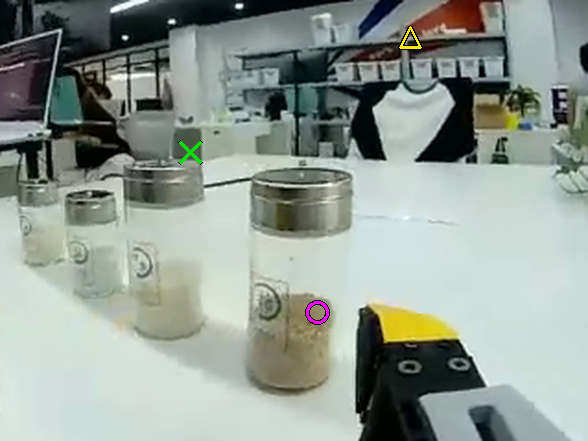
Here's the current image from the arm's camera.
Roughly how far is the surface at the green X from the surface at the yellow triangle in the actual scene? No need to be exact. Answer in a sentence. The distance from the surface at the green X to the surface at the yellow triangle is 326 centimeters.
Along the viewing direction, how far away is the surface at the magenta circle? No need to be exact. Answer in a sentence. From where the picture was taken, the surface at the magenta circle is about 21 centimeters away.
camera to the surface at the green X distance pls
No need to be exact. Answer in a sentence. From the lens, the surface at the green X is about 370 centimeters away.
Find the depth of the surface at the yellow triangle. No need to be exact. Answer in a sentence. The surface at the yellow triangle appears at a camera distance of 463 centimeters.
